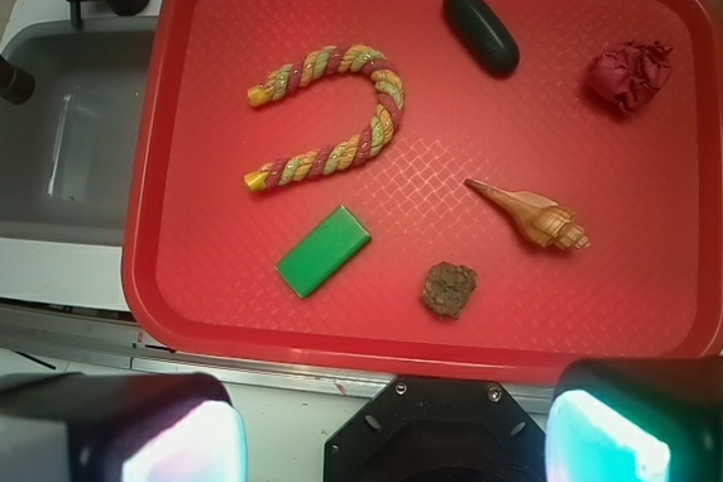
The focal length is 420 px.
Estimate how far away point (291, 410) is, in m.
0.287
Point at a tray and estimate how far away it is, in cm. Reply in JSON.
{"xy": [415, 334], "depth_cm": 28.1}
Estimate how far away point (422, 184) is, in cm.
29.0
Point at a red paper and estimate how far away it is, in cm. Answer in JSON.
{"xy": [626, 75], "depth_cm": 26.4}
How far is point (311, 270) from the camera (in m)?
0.282
